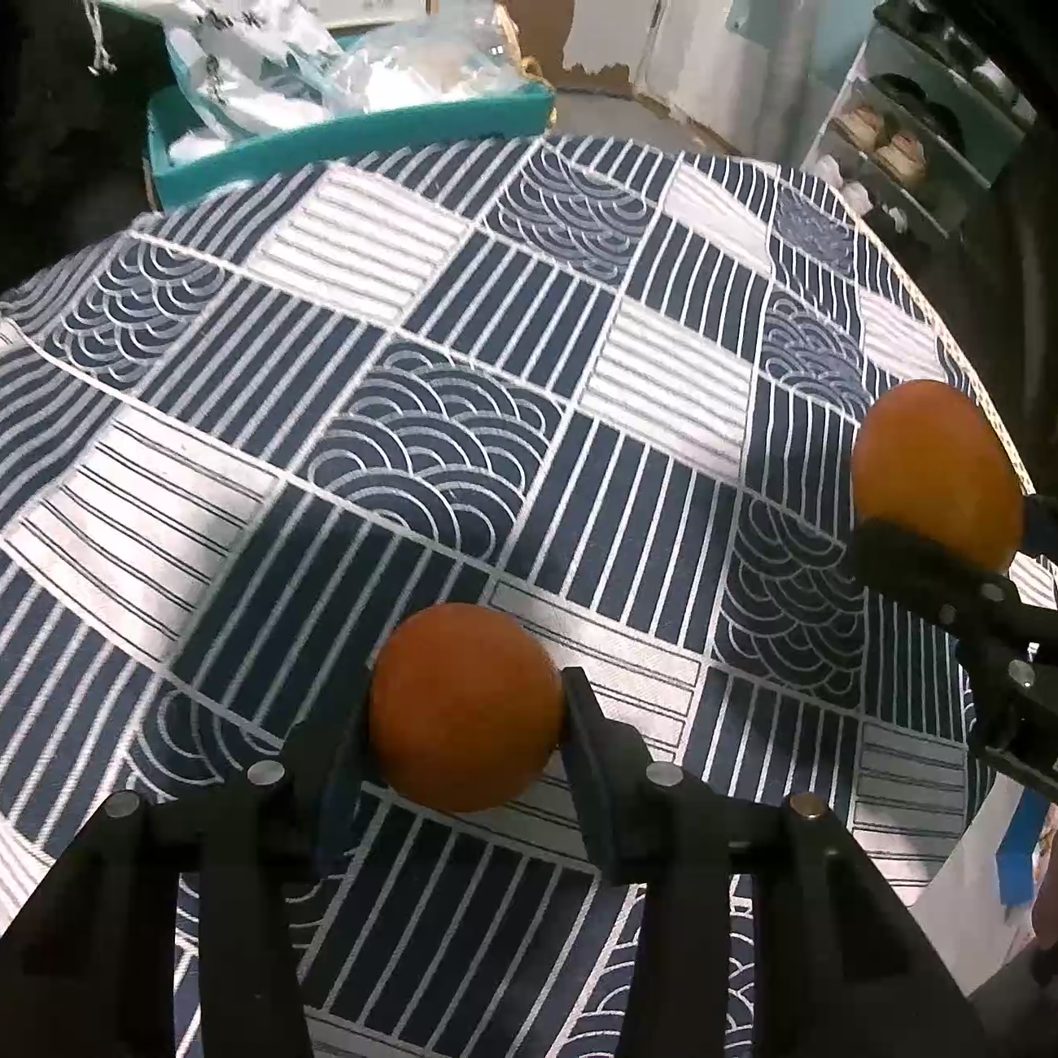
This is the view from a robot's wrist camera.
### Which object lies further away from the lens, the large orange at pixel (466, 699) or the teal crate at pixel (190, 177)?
The teal crate sits farther back.

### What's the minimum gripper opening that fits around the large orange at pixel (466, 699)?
Around 38 millimeters, I'd say.

